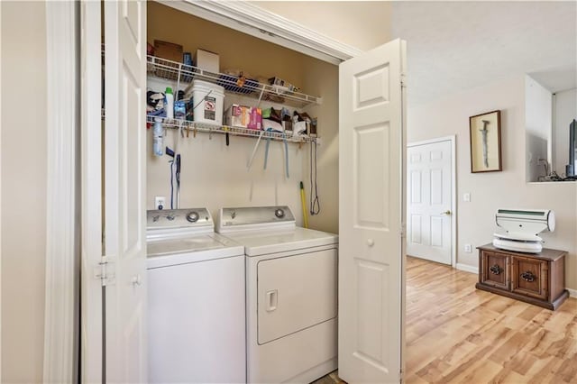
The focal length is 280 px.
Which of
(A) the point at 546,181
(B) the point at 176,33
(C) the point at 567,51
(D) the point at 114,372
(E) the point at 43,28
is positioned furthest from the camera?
(A) the point at 546,181

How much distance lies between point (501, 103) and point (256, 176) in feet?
11.4

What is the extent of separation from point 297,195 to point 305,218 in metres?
0.23

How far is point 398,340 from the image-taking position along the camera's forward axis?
1454 mm

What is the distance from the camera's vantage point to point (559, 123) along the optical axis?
12.7ft

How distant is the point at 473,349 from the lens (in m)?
2.09

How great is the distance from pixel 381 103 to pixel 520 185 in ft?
10.3

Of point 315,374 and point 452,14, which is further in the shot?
point 452,14

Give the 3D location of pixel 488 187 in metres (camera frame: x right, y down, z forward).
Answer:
(2.73, -0.06, 3.77)

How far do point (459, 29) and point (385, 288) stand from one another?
2.44m

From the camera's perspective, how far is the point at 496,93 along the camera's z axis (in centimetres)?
366

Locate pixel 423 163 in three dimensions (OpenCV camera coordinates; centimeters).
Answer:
(223, -47, 457)

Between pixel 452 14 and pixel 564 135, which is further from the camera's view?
pixel 564 135

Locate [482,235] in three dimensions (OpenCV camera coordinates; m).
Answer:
(2.70, 0.61, 3.84)

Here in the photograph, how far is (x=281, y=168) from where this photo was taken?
8.05 feet

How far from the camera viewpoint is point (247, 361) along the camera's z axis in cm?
151

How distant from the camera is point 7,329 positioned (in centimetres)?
82

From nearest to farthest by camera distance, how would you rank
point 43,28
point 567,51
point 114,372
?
1. point 114,372
2. point 43,28
3. point 567,51

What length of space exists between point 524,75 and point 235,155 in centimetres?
371

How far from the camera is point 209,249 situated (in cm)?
143

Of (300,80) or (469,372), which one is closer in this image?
(469,372)

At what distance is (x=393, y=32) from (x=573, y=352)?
2988 millimetres

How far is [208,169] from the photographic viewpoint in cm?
211
